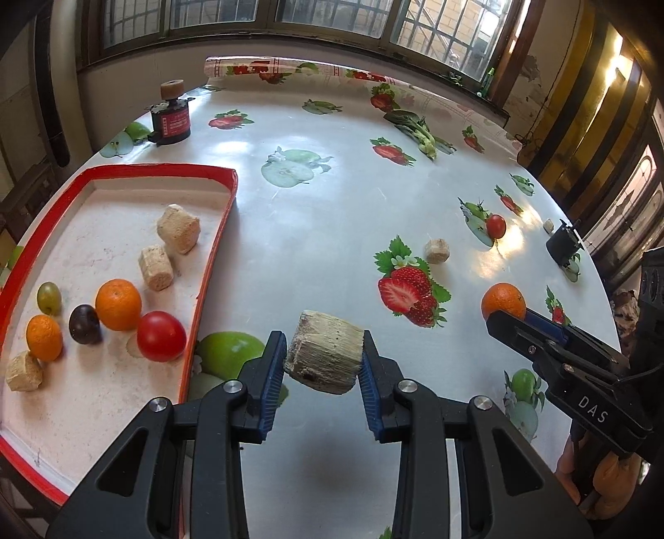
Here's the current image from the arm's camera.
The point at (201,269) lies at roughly 18.3 centimeters from the camera.
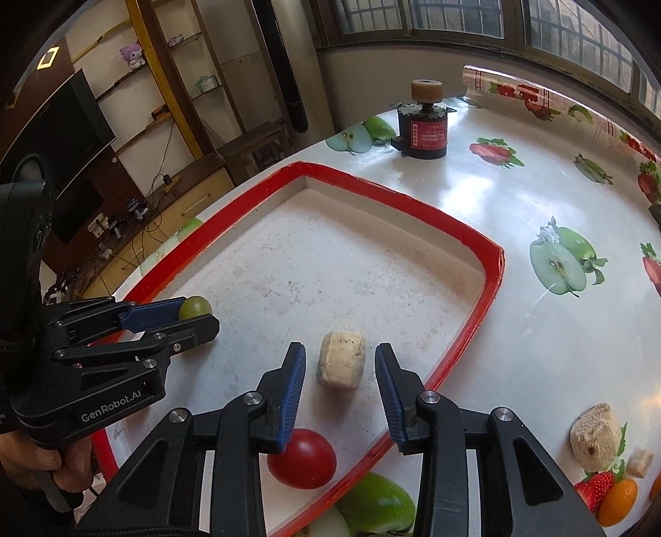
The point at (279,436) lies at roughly 6.4 centimeters from the camera.
